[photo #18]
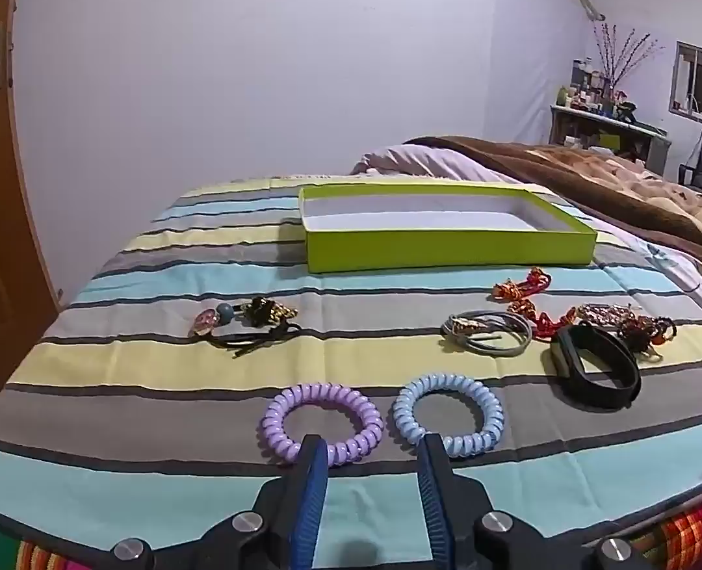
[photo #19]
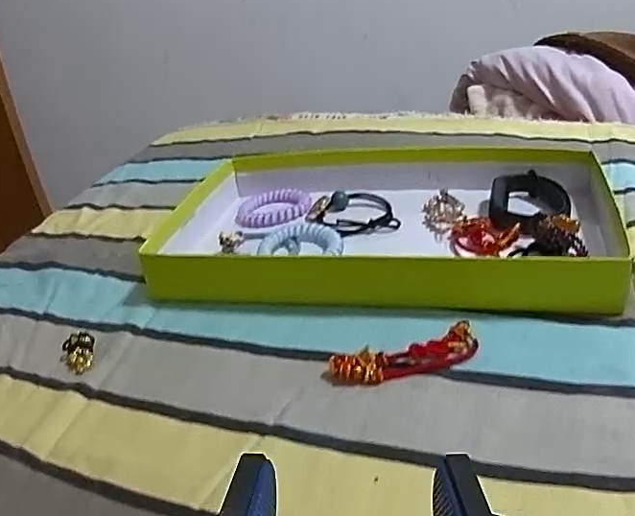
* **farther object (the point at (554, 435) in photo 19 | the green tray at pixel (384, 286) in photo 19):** The green tray at pixel (384, 286) in photo 19.
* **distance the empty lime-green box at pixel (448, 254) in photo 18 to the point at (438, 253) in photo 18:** 0.009 m.
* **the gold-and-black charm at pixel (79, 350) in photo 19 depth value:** 0.321 m.
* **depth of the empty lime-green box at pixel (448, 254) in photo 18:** 0.326 m.
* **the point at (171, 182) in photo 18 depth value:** 1.259 m.
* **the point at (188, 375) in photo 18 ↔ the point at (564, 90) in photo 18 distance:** 2.837 m.
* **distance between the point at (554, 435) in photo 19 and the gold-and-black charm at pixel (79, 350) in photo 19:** 0.258 m.
